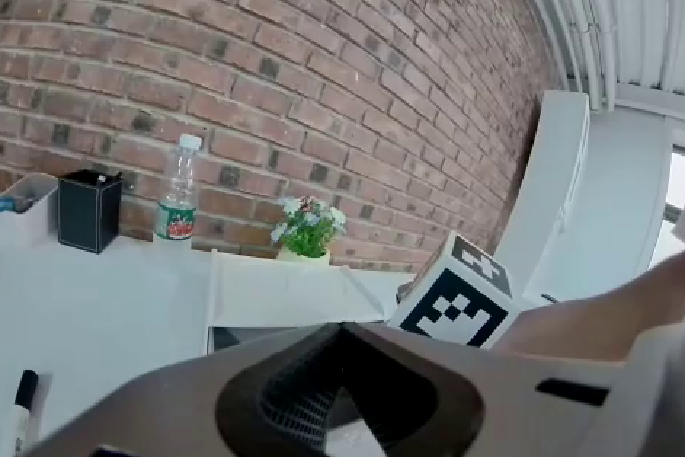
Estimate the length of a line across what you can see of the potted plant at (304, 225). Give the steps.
True span ≈ 10.5 cm
Opposite edges: (284, 215), (332, 240)
Span in the image = sqrt((332 - 284)^2 + (240 - 215)^2) = 54 px
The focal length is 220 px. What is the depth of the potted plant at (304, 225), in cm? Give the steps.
Distance from the camera = focal length * true span / span in the image = 220 * 10.5 / 54 = 42.8 cm
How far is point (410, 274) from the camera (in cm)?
75.2
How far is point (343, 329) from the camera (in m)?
0.099
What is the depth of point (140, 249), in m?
0.332
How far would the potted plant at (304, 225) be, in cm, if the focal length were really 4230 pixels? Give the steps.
Distance from the camera = focal length * true span / span in the image = 4230 * 10.5 / 54 = 822.5 cm
